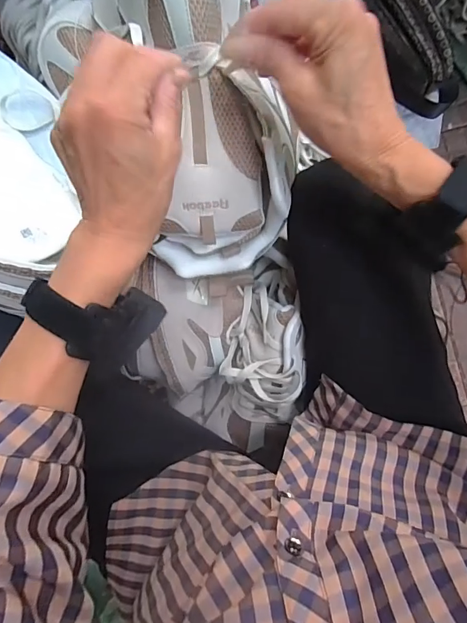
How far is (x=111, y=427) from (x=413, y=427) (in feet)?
1.009

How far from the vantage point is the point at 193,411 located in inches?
20.14

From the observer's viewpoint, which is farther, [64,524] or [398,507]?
[398,507]

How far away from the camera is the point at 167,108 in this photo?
0.252 metres

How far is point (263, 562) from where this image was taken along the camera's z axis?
277 mm

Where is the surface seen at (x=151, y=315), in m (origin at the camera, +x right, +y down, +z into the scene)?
(-0.059, 0.002, 0.309)

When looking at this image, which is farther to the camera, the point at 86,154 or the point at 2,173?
the point at 2,173

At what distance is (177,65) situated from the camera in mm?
250

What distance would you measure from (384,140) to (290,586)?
25.7 cm

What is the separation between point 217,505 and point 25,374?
0.192m

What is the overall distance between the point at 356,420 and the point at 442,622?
0.179 m

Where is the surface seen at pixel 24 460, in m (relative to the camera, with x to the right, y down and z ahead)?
(-0.115, 0.082, 0.241)

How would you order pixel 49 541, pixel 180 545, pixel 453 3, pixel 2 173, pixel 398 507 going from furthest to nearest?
pixel 453 3 → pixel 2 173 → pixel 180 545 → pixel 398 507 → pixel 49 541

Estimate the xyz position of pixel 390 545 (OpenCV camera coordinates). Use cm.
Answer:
(8.7, 12.8, 23.3)

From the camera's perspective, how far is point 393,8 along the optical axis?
0.591m

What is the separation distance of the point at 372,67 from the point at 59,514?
31.8 cm

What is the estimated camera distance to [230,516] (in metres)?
0.332

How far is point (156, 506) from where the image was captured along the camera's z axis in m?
0.390

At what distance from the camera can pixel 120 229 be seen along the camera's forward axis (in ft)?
0.827

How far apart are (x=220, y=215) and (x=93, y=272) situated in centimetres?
12.8

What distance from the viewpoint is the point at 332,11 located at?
205 mm

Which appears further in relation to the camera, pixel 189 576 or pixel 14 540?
pixel 189 576

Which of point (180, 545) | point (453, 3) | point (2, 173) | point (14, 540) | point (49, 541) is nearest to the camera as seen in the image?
point (14, 540)
